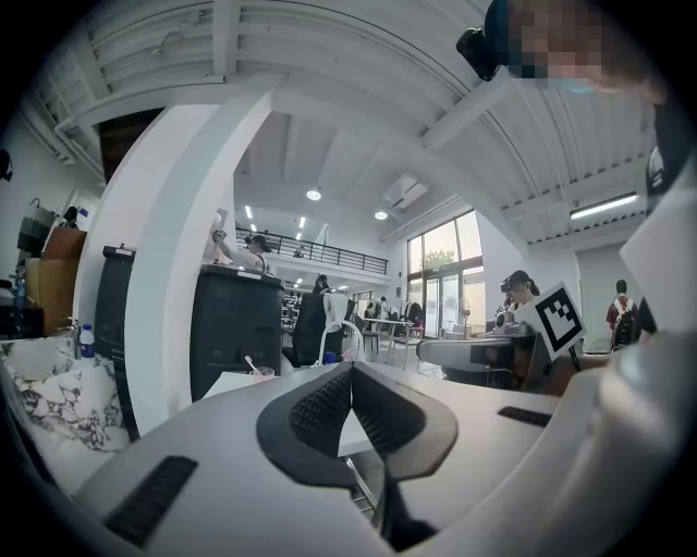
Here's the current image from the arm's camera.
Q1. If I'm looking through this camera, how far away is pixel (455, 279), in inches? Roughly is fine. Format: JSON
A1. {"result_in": 188}

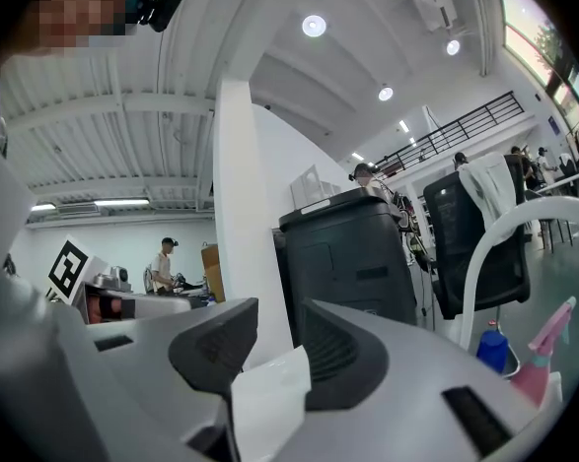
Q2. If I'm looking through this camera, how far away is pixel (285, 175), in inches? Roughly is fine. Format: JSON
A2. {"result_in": 85}

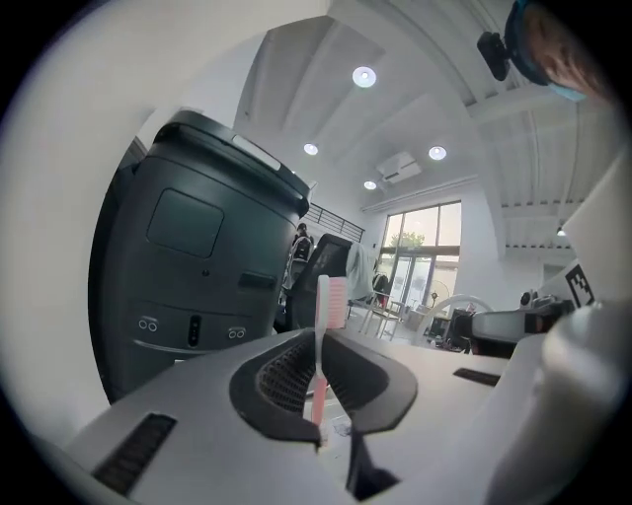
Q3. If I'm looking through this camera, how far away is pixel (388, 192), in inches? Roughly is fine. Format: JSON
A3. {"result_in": 223}

